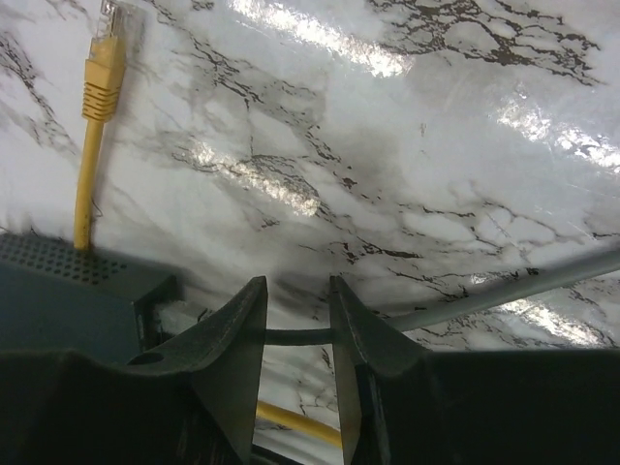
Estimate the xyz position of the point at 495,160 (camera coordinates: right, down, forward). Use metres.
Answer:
(0.058, -0.024, 0.121)

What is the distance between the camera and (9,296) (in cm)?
16.6

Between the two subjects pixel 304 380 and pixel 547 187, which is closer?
pixel 547 187

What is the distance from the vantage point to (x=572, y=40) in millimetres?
105

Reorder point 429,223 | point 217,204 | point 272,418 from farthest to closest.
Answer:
point 272,418, point 217,204, point 429,223

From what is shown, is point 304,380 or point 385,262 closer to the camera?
point 385,262

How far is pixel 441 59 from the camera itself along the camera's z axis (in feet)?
0.380

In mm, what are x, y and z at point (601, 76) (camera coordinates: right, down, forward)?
(82, -45, 106)

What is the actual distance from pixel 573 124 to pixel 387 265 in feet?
0.242

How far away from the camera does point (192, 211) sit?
0.159 metres

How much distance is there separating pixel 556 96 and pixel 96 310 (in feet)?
0.597

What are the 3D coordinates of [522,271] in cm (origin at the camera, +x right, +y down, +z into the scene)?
(7.2, 1.3, 13.0)

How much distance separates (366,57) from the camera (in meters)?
0.121

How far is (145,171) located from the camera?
15.9 cm

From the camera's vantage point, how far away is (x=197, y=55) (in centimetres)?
13.7

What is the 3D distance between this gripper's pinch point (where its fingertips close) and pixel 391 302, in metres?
0.037

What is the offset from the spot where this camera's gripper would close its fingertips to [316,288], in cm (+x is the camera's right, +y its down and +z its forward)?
(0.8, 0.2, 0.6)

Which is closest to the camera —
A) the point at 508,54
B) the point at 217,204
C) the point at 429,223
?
the point at 508,54

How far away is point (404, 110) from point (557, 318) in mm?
89

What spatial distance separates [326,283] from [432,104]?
0.250 feet

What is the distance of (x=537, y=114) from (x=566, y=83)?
0.42 inches

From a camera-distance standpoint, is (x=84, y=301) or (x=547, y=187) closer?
(x=547, y=187)

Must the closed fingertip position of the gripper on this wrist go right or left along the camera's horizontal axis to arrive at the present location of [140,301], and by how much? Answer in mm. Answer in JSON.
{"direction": "left", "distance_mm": 63}

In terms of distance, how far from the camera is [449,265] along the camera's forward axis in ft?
0.447

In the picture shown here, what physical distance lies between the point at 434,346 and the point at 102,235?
15.6 cm

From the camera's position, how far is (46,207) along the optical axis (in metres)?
0.182

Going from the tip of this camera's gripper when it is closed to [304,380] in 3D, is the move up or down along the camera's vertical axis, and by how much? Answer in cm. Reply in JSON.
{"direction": "down", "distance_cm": 4.7}
